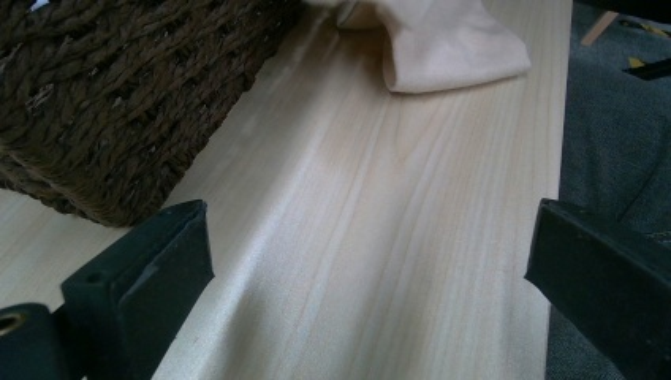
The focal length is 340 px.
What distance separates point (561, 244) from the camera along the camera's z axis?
0.081m

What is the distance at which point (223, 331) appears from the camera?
117 mm

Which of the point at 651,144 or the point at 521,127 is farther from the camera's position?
the point at 651,144

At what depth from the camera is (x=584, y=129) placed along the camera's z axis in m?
0.282

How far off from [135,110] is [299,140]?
0.067 metres

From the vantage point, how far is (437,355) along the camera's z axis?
0.390 ft

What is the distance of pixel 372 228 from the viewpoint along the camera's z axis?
0.139 metres

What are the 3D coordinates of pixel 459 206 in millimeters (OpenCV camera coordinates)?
(53, 7, 147)

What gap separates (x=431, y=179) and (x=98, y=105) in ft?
0.408

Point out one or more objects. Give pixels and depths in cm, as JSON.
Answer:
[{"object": "beige cloth", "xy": [451, 43], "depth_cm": 17.7}]

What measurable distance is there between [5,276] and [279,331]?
98 millimetres

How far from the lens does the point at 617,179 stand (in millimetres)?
266

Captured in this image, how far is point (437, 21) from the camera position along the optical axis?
184 mm

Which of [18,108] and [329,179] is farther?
[329,179]

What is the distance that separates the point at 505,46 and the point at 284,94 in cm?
11.9

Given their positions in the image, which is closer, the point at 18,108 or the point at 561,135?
the point at 18,108

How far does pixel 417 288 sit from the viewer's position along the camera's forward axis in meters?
0.129

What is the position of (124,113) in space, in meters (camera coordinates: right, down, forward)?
(-0.066, -0.024, 0.106)
